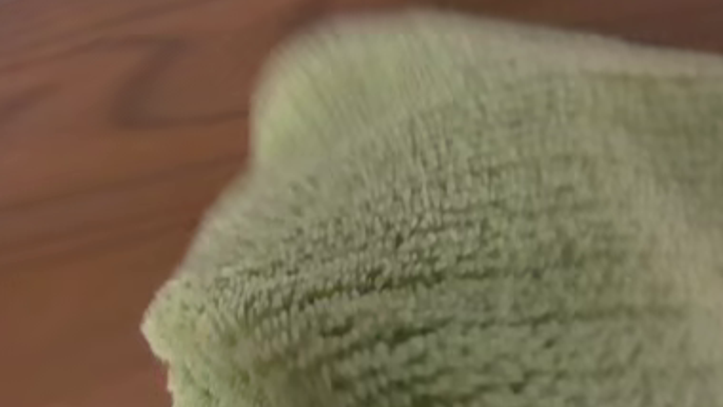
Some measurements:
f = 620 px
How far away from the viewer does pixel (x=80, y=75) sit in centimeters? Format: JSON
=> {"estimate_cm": 30.9}
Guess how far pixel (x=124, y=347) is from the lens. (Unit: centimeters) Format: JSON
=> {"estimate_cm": 26.6}
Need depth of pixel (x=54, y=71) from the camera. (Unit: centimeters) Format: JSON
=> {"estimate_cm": 31.2}
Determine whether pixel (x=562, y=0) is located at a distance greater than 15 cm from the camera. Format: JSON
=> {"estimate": true}
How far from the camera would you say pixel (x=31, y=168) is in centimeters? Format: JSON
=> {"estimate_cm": 29.8}
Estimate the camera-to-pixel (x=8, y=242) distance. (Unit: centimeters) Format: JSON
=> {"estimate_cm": 28.8}
